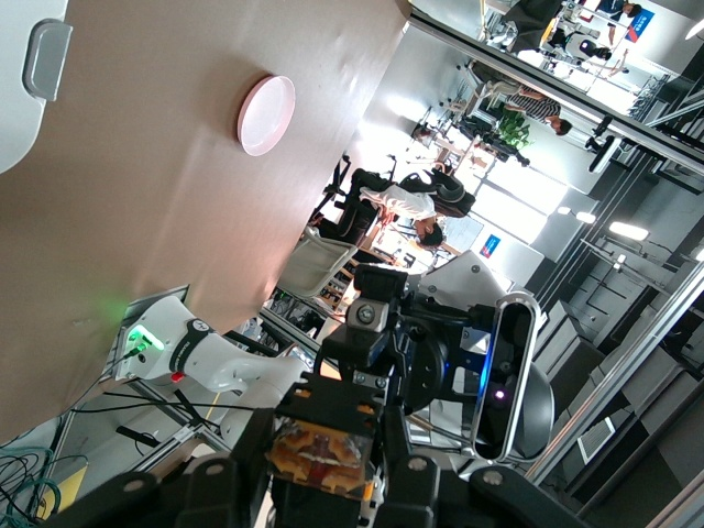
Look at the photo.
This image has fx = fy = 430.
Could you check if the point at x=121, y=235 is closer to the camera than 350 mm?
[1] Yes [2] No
[2] No
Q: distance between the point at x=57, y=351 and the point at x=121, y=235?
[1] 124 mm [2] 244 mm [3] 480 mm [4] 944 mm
[2] 244 mm
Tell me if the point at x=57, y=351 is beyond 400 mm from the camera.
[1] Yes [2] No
[1] Yes
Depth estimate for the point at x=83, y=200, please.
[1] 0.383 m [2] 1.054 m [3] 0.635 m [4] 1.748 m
[3] 0.635 m
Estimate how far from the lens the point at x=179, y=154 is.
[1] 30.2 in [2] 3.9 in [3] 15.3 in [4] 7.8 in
[1] 30.2 in
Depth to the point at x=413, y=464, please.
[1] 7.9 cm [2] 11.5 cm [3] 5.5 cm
[2] 11.5 cm
